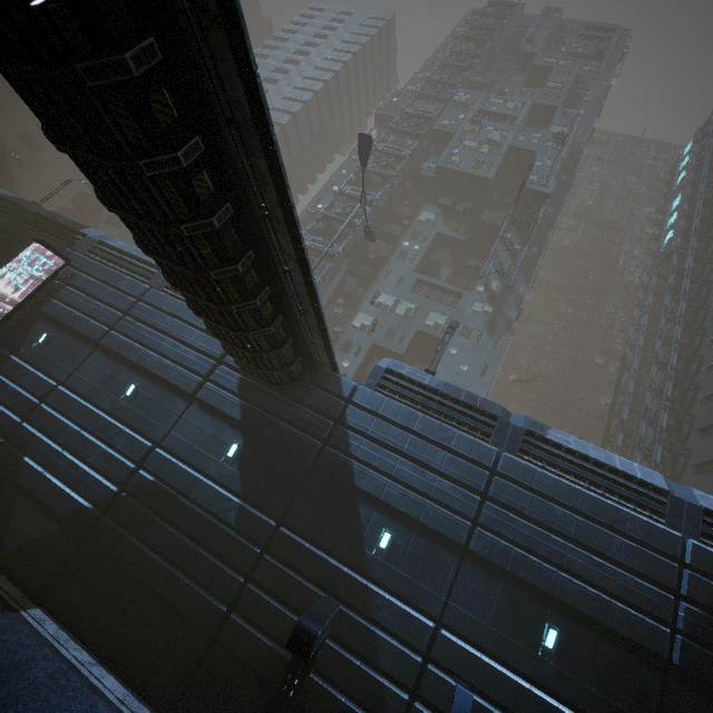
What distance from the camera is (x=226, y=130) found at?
20.9 ft

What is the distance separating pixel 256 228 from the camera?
26.7ft

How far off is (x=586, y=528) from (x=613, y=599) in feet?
6.47

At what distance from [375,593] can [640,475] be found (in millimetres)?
10323

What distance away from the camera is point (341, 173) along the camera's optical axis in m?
43.6

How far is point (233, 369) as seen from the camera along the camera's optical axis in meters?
15.8

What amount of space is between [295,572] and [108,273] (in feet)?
56.9

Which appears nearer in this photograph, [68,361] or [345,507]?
[345,507]

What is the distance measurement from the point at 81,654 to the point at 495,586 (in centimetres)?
1309

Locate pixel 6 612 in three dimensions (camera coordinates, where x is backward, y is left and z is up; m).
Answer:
(-10.96, 10.77, -7.86)

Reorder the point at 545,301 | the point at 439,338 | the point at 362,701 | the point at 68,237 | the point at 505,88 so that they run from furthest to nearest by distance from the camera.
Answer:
the point at 545,301
the point at 505,88
the point at 439,338
the point at 68,237
the point at 362,701

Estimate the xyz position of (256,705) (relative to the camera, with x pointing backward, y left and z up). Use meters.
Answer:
(-10.45, 2.92, -10.24)

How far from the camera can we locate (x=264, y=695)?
415 inches

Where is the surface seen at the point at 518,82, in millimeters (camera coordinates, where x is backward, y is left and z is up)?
(-49656, -22578, 38096)

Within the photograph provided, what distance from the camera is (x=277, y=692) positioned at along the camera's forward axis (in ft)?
33.4

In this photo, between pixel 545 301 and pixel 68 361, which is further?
pixel 545 301

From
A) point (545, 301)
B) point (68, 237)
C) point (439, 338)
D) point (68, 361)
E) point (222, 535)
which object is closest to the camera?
point (222, 535)

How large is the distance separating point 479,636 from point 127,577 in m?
11.7

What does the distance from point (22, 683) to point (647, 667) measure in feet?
55.4

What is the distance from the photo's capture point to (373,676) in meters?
10.4

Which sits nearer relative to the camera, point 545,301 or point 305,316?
point 305,316

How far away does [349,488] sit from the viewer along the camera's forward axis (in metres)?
13.1

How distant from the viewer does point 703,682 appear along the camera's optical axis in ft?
32.4
